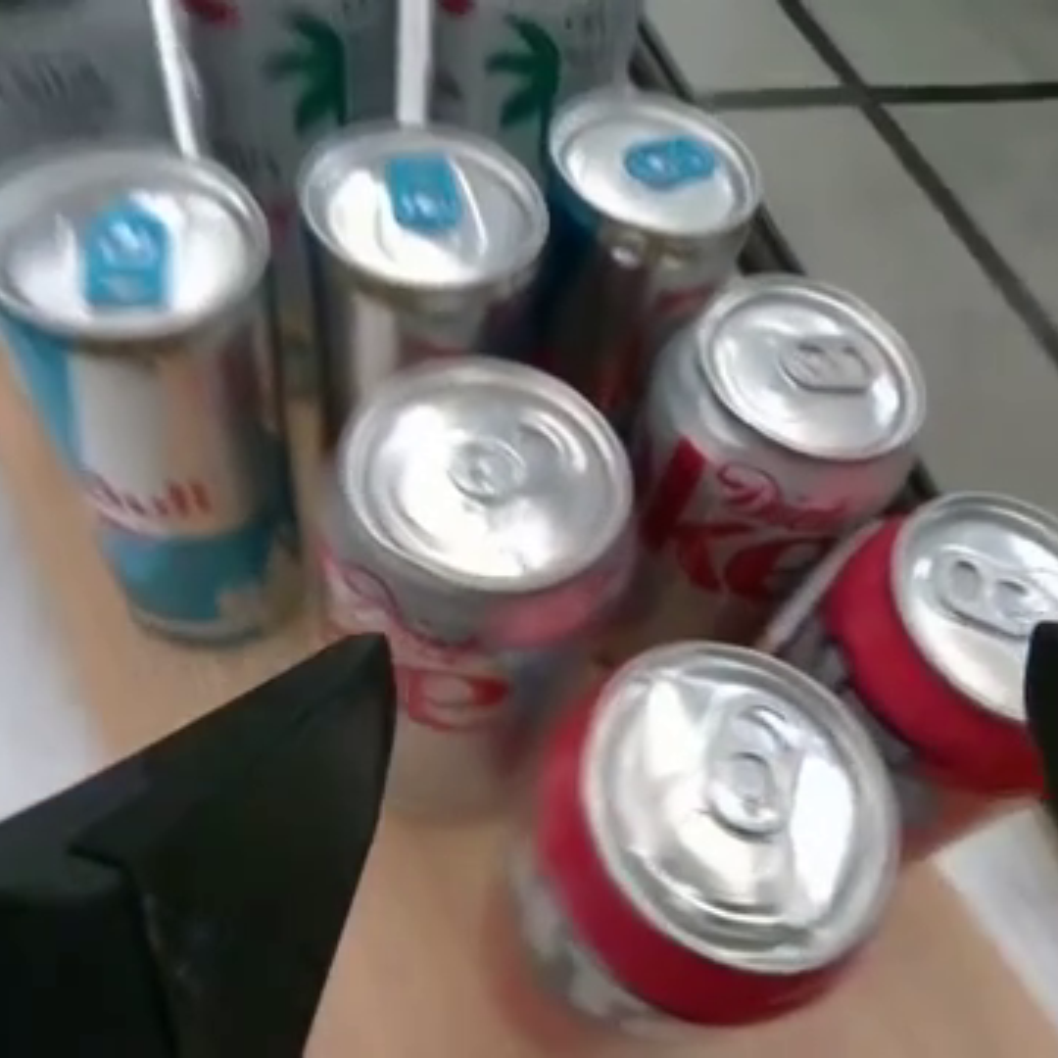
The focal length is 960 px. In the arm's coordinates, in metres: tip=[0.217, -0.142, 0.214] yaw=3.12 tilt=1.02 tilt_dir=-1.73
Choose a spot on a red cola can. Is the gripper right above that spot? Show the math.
Red cola can: at (709, 850)
Going straight down, the gripper lands at: (598, 849)
Error right in the image ≈ 0.017 m
Error up in the image ≈ -0.001 m
Image right, in the arm's axes = (cos(yaw), sin(yaw)) = (cos(3.12), sin(3.12)) = (-1.000, 0.022)
Image up, in the arm's axes = (-sin(yaw), cos(yaw)) = (-0.022, -1.000)
Move = error right × image right + error up × image up = 0.017 × (-1.000, 0.022) + (-0.001) × (-0.022, -1.000) = (-0.017, 0.001) m
Goal = tip + move = (0.217, -0.142) + (-0.017, 0.001) = (0.200, -0.141) m
Distance to move = √((-0.017)² + 0.001²) = 0.017 m
Lined up (within 0.02 m)? 0.017 < 0.02, so yes
